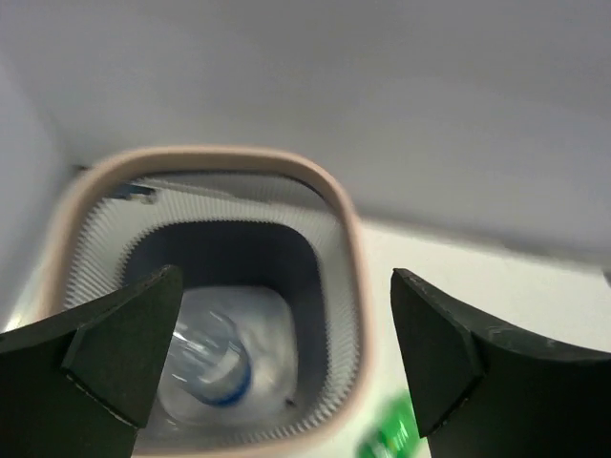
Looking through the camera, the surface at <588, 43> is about 38.4 cm away.
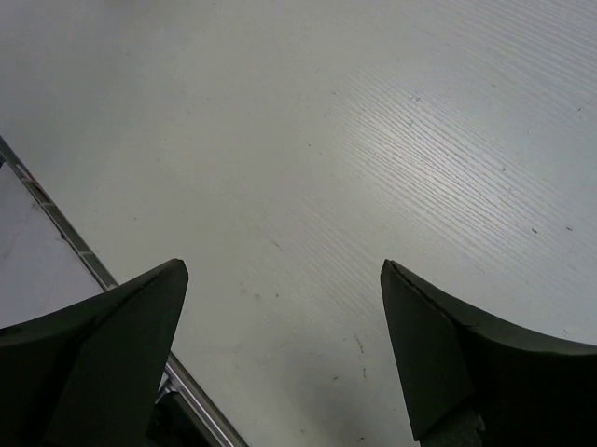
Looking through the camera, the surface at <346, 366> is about 30.8 cm away.
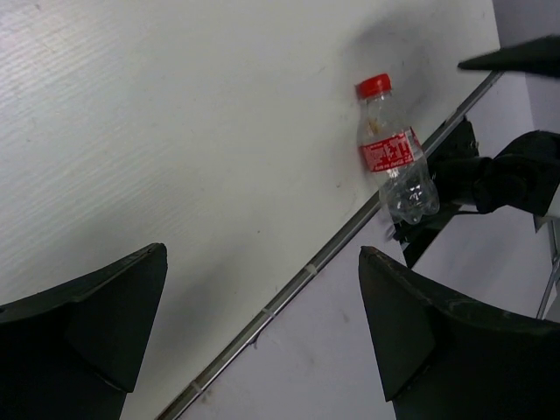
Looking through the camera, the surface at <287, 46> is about 31.4 cm away.
